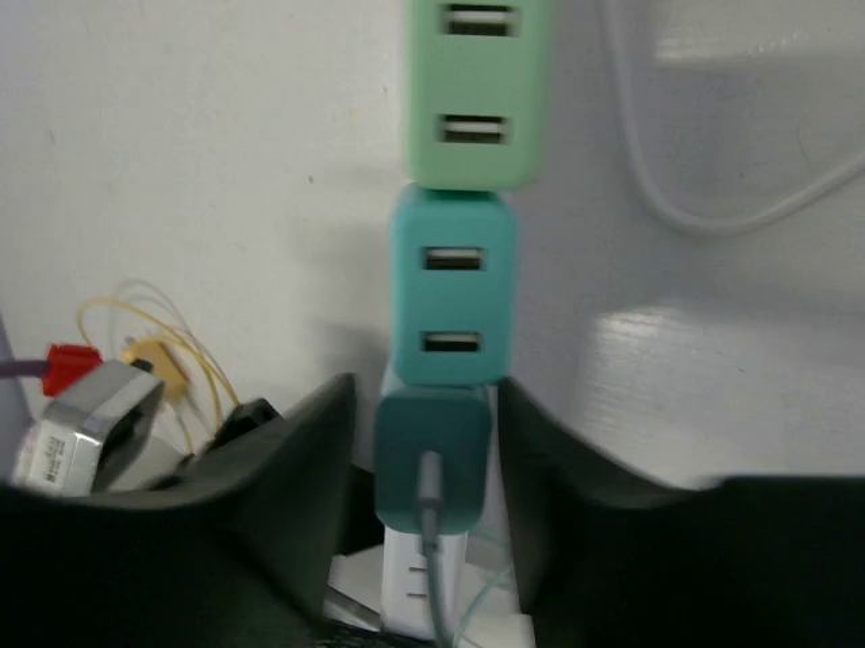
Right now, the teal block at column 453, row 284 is 5 centimetres from the gripper tips.
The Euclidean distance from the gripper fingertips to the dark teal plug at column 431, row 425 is 3 centimetres.
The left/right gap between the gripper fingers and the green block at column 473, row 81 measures 1 centimetre to the right.
